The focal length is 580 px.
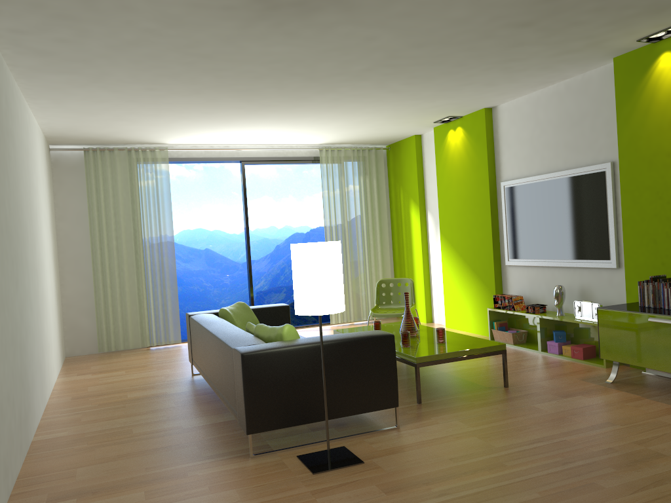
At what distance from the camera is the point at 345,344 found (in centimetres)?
362

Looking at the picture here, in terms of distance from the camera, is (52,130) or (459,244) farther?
(459,244)

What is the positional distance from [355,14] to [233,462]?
279 centimetres

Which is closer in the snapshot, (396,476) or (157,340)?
(396,476)

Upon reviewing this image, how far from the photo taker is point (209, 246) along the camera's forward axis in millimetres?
14063

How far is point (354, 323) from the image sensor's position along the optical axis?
8531 millimetres

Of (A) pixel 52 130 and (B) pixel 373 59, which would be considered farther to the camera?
(A) pixel 52 130

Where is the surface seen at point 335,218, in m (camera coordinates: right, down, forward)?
(0.00, -0.48, 8.44)

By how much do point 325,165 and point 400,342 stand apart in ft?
13.3

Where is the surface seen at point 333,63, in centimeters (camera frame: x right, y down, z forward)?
(-2, -148, 456)

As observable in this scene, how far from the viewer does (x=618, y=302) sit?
5.16 meters

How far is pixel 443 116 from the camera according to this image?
22.7 feet

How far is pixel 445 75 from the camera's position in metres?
5.13

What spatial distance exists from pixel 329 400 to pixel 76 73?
308 centimetres

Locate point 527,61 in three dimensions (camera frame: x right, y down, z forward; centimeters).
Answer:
(161, -159, 487)

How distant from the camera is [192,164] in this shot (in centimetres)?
1393

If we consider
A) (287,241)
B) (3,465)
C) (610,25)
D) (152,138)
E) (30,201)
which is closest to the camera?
(3,465)

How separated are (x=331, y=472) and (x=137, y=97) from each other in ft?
12.3

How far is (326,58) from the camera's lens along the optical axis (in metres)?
4.43

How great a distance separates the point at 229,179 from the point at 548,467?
1215cm

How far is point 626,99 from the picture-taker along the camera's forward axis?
15.8 ft

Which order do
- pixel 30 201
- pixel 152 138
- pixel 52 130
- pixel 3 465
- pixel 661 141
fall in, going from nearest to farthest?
1. pixel 3 465
2. pixel 661 141
3. pixel 30 201
4. pixel 52 130
5. pixel 152 138

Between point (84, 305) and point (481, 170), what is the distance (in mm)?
5159
